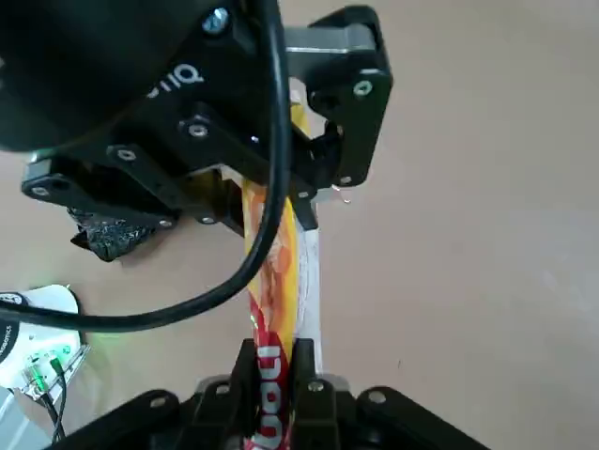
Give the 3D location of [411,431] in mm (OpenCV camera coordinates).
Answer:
(27, 50, 87)

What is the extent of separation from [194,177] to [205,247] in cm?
54.5

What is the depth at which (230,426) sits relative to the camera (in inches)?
3.61

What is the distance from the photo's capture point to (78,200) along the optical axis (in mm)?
125

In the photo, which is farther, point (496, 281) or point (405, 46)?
point (405, 46)

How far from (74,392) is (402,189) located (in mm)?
732

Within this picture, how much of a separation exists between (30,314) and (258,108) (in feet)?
0.328

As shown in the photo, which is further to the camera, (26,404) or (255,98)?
(26,404)

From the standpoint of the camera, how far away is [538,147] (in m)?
0.502

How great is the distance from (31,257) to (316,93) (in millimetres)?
925

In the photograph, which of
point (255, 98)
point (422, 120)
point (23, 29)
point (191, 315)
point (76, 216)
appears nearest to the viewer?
point (23, 29)

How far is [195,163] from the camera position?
0.392 ft

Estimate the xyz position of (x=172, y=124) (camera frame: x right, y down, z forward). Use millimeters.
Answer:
(-36, -29, 103)

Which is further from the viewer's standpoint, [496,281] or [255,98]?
[496,281]

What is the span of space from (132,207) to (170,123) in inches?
1.93

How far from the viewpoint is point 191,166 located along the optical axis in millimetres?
121

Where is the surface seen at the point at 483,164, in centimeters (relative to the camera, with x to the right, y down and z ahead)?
(26.5, -8.7, 52.3)

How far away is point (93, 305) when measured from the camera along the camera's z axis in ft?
2.376

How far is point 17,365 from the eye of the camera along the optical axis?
2.110ft

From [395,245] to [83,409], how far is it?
67.1 centimetres

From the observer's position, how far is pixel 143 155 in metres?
0.110

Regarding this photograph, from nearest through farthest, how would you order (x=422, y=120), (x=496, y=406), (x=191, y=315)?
(x=191, y=315)
(x=496, y=406)
(x=422, y=120)

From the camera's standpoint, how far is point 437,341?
513mm
